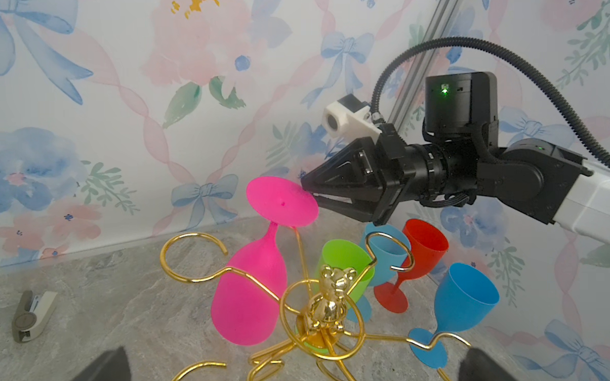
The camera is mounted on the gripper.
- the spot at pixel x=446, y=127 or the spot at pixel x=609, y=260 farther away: spot at pixel x=609, y=260
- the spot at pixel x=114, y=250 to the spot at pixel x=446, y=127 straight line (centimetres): 56.8
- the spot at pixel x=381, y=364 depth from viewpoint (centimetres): 61.0
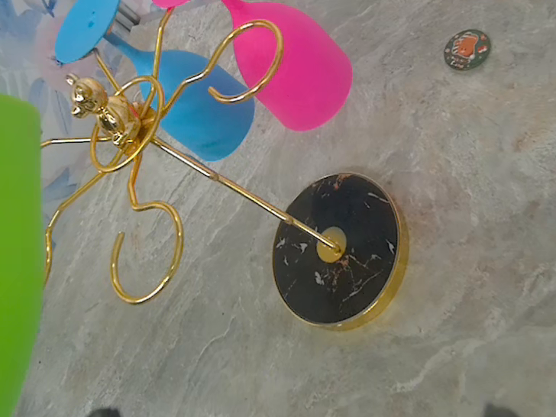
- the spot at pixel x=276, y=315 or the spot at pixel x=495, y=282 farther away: spot at pixel x=276, y=315
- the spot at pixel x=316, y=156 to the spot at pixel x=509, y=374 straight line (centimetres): 30.3
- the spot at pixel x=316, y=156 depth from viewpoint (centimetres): 62.0
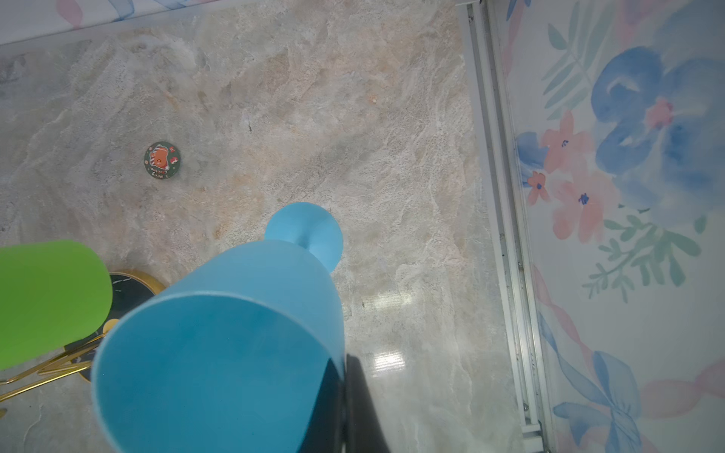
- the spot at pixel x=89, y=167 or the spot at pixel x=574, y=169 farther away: spot at pixel x=89, y=167
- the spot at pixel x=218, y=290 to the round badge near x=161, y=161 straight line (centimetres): 37.0
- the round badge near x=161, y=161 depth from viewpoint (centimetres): 35.5
